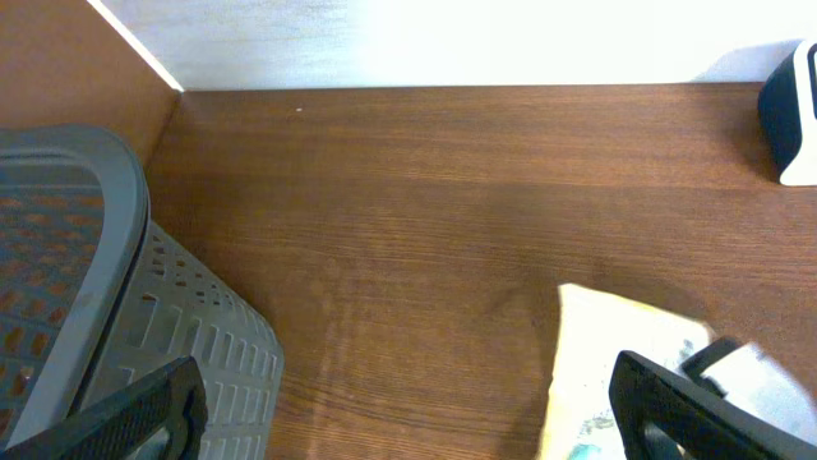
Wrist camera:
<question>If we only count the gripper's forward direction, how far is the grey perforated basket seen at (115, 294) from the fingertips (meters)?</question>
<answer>0.074 meters</answer>
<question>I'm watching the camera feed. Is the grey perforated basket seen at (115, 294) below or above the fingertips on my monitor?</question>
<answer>above</answer>
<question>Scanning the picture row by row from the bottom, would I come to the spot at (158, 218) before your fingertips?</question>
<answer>no</answer>
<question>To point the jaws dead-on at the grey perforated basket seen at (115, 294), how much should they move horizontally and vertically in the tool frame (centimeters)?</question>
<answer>left by 12.5 centimeters, down by 2.9 centimeters</answer>
